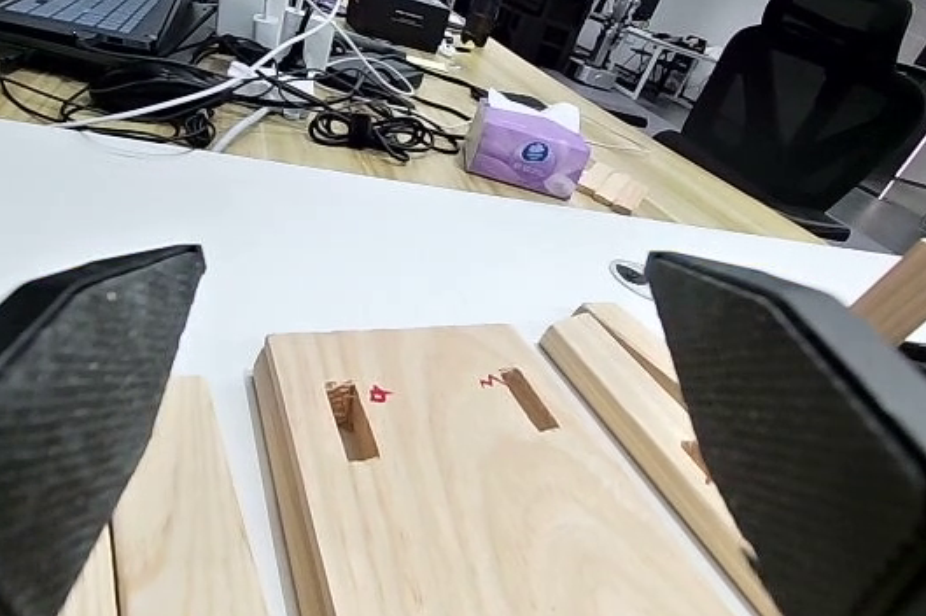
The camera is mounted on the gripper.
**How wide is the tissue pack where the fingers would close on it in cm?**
Maybe 9.2 cm.

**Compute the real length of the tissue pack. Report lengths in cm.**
Somewhere around 13.4 cm.

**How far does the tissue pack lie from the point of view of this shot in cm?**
57.5 cm, roughly.

